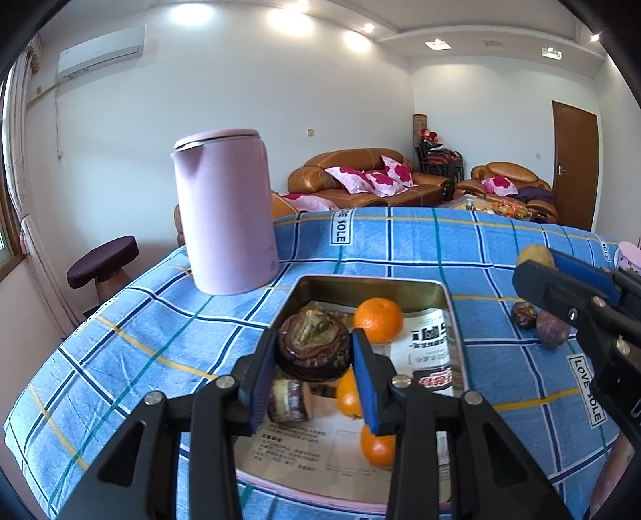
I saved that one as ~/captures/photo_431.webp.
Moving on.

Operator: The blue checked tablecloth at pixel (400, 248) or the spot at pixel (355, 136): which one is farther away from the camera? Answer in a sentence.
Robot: In this photo, of the blue checked tablecloth at pixel (400, 248) and the spot at pixel (355, 136), the more distant one is the spot at pixel (355, 136).
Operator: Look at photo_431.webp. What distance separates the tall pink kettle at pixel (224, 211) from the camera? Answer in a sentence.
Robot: Looking through the camera, the tall pink kettle at pixel (224, 211) is about 0.276 meters away.
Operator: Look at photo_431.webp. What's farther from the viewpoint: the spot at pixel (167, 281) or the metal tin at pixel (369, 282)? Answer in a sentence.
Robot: From the camera's viewpoint, the farther of the spot at pixel (167, 281) and the metal tin at pixel (369, 282) is the spot at pixel (167, 281).
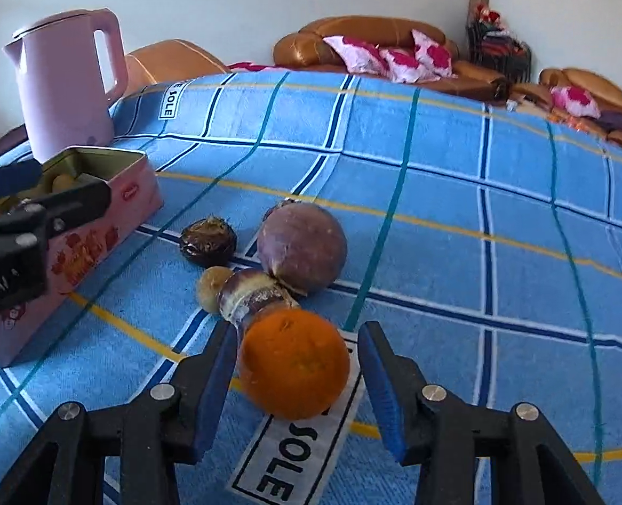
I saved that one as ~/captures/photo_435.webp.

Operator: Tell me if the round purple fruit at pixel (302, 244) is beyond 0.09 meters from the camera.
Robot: Yes
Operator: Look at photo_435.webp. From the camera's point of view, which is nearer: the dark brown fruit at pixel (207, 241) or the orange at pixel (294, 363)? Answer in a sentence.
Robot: Looking at the dark brown fruit at pixel (207, 241) and the orange at pixel (294, 363), the camera sits closer to the orange.
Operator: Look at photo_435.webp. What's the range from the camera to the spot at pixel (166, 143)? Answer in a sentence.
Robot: The spot at pixel (166, 143) sits 0.359 meters from the camera.
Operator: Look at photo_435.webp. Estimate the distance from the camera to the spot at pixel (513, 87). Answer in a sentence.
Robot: The scene depth at the spot at pixel (513, 87) is 2.383 meters.
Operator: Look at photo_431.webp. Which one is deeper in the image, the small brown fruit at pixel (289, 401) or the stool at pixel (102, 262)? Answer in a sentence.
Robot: Between the stool at pixel (102, 262) and the small brown fruit at pixel (289, 401), the more distant from the lens is the stool.
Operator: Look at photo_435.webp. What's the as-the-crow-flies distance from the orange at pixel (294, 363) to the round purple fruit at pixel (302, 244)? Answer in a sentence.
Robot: Measured point to point, the orange at pixel (294, 363) and the round purple fruit at pixel (302, 244) are 0.064 meters apart.
